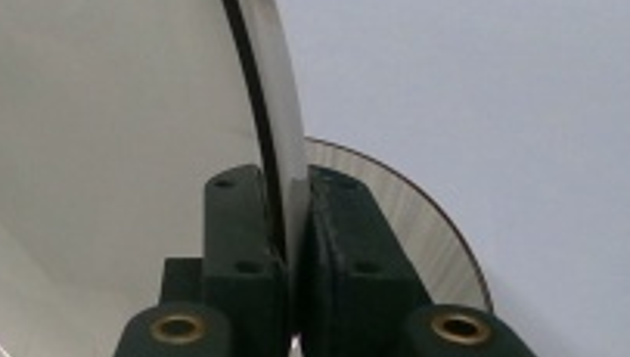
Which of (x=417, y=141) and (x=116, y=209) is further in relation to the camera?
(x=417, y=141)

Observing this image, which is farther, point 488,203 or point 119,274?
point 488,203

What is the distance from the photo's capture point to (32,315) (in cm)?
16.6

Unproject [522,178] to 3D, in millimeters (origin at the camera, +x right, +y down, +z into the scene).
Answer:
(76, 0, 263)

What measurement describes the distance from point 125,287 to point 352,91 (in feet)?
0.652

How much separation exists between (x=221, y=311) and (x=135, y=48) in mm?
69

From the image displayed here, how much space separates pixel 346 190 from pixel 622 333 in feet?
0.464

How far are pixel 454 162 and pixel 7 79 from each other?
176 millimetres

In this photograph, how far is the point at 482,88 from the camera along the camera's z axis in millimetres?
311

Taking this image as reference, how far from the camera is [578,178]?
25.8cm

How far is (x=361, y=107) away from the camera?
31.7cm

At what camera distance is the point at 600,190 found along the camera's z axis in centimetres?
25.1

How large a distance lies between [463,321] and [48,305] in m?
0.125

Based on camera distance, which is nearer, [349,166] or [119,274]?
[119,274]

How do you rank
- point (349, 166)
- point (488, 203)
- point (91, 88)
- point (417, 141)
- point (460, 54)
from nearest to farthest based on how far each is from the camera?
point (91, 88), point (349, 166), point (488, 203), point (417, 141), point (460, 54)

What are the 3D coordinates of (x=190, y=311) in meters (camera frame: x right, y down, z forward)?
(-0.014, 0.015, 0.072)

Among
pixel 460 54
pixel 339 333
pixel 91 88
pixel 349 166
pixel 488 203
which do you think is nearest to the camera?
pixel 339 333

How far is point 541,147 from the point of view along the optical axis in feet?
0.899

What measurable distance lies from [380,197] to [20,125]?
0.108 meters

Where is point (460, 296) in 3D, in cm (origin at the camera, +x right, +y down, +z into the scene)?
(3.7, 3.1, 18.0)

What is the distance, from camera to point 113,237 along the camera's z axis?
0.493ft

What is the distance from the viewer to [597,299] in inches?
8.50

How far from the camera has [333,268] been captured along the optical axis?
8.1 cm
